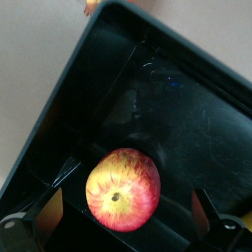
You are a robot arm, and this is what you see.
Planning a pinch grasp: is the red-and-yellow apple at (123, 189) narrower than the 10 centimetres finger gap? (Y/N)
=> Y.
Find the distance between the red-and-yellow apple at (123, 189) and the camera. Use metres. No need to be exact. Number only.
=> 0.19
